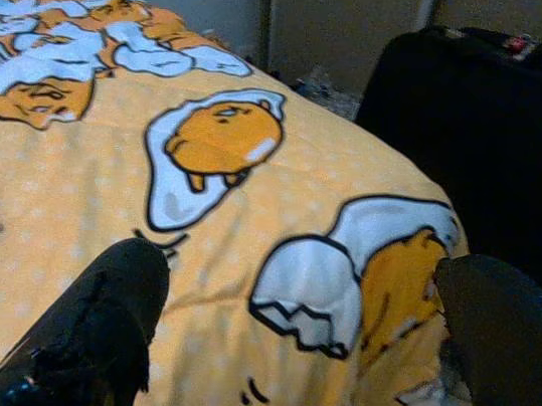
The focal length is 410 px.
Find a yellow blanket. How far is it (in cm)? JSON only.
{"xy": [105, 125], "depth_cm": 42.4}
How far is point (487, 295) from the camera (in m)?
0.083
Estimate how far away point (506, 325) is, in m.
0.076
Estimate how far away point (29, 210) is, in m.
0.328
